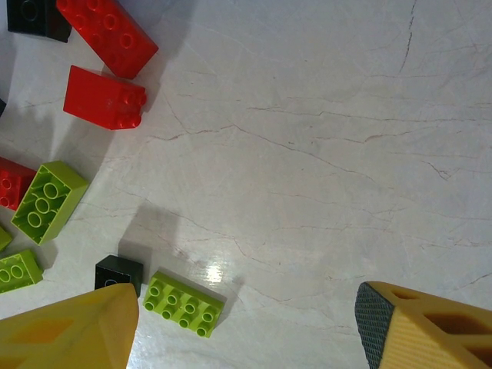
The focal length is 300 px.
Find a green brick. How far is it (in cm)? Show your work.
Position in the image: (55, 192)
Opposite edges: (27, 235), (70, 167)
Size in pixels = √((70 - 27)² + (235 - 167)²) = 80 px
Physical size ≈ 6.8 cm
Depth = focal length · physical size / size in pixels = 300 · 6.8 / 80 = 25.5 cm
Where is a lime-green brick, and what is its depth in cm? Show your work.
Position in the image: (21, 272)
Opposite edges: (13, 254), (22, 286)
Size in pixels = √((22 - 13)² + (286 - 254)²) = 33 px
Physical size ≈ 3.1 cm
Depth = focal length · physical size / size in pixels = 300 · 3.1 / 33 = 28.2 cm
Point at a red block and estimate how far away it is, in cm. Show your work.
Position in the image: (106, 101)
Opposite edges: (96, 123), (111, 77)
Size in pixels = √((111 - 96)² + (123 - 77)²) = 48 px
Physical size ≈ 3.2 cm
Depth = focal length · physical size / size in pixels = 300 · 3.2 / 48 = 20.0 cm
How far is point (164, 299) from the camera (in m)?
0.250
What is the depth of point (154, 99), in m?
0.224
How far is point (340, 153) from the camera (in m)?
0.206
